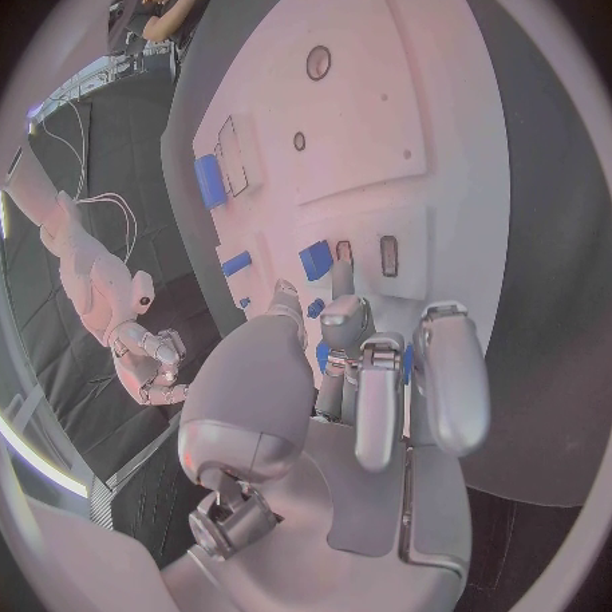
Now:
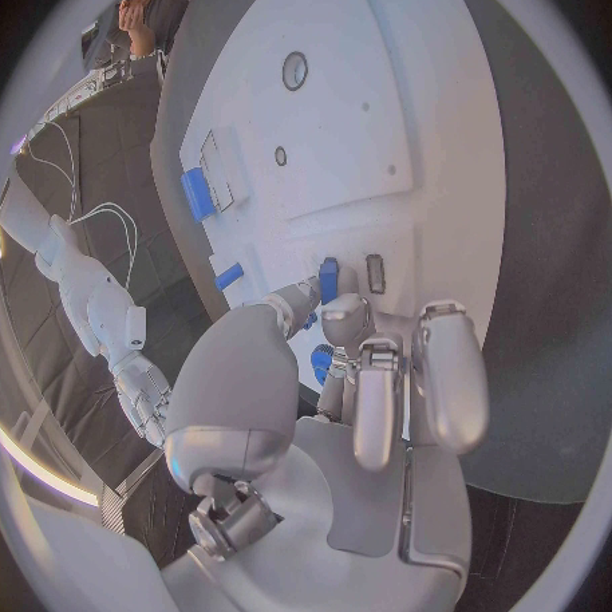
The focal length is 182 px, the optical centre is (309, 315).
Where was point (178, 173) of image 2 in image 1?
[190, 161]
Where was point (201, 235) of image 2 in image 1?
[209, 225]
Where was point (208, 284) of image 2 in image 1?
[212, 278]
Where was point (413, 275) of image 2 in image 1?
[425, 256]
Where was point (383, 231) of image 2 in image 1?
[398, 212]
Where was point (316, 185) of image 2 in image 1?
[334, 169]
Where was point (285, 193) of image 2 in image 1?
[302, 177]
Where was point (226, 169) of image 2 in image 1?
[243, 153]
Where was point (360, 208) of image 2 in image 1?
[375, 192]
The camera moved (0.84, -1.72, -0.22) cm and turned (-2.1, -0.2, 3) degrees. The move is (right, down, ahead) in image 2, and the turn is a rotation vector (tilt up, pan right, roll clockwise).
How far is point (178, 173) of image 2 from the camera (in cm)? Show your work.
Match in image 1: (190, 161)
Lens distortion: too large to triangulate
Depth by eye ≈ 27.9 cm
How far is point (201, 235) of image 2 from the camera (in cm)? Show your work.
Match in image 1: (209, 225)
Lens distortion: too large to triangulate
Depth by eye ≈ 32.7 cm
